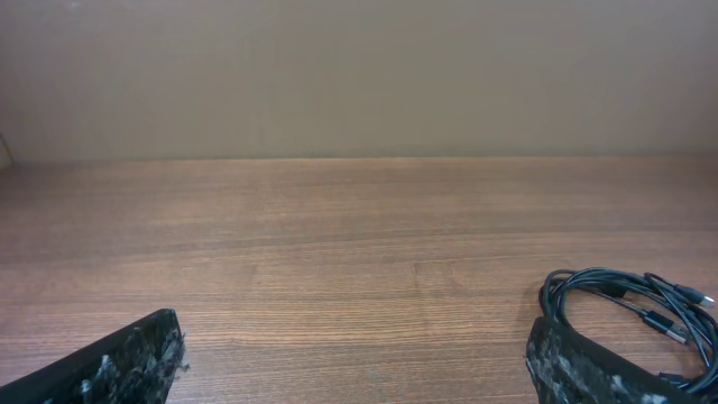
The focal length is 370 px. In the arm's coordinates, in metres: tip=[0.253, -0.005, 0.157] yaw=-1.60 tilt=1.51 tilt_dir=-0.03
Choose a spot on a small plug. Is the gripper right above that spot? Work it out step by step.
Small plug: at (656, 320)
Where the gripper would land: below the picture
Error right in the picture ≈ 0.256 m
Error up in the picture ≈ 0.153 m
Picture right, in the arm's axes = (cos(yaw), sin(yaw)) = (cos(-1.60), sin(-1.60)) = (-0.029, -1.000)
Picture up, in the arm's axes = (-sin(yaw), cos(yaw)) = (1.000, -0.029)
Move = error right × picture right + error up × picture up = 0.256 × (-0.029, -1.000) + 0.153 × (1.000, -0.029) = (0.146, -0.260) m
Goal = tip + move = (0.253, -0.005) + (0.146, -0.260) = (0.399, -0.265) m
Distance to move = √(0.146² + (-0.260)²) = 0.298 m
Lined up (within 0.02 m)? 0.298 ≥ 0.02, so no
